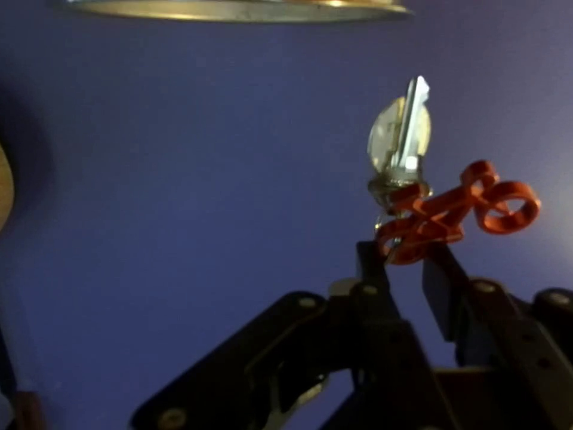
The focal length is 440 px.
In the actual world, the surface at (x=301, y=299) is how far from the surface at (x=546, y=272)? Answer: About 62.8 centimeters
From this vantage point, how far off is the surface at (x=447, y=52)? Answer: About 51.4 centimeters
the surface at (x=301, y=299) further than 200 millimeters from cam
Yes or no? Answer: No
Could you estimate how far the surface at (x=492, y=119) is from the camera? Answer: About 53.9 centimeters
